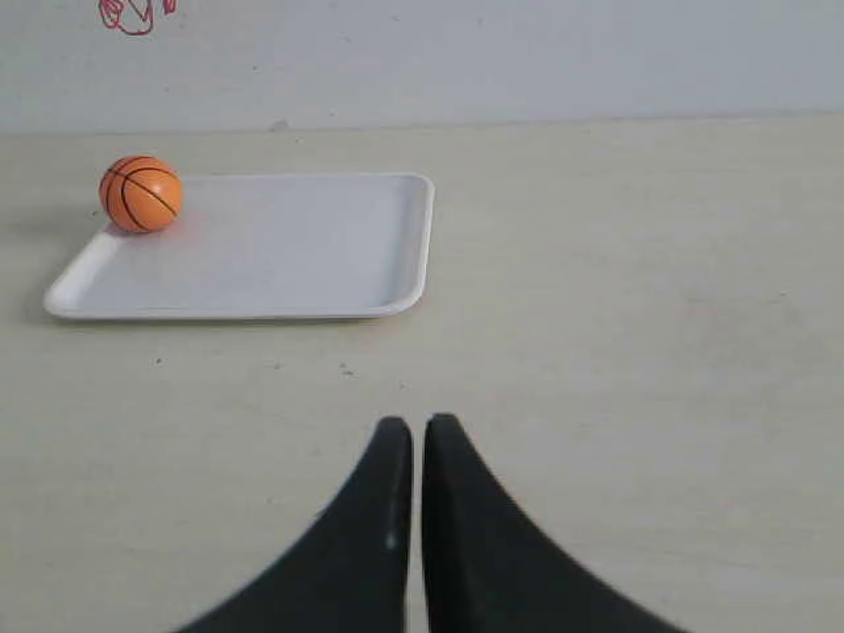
Input: How far left or right should I steer the arm to line up with the orange ball? Use mm.
Output: left 203 millimeters
Input: Which side of the fingers is the tray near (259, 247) on, and how far over? Use mm.
Output: left 117 millimeters
Input: What advance is still needed to bring the fingertips level with the tray? Use mm.
Output: approx. 374 millimeters
Input: remaining gripper advance to the orange ball? Use mm.
Output: approx. 380 millimeters
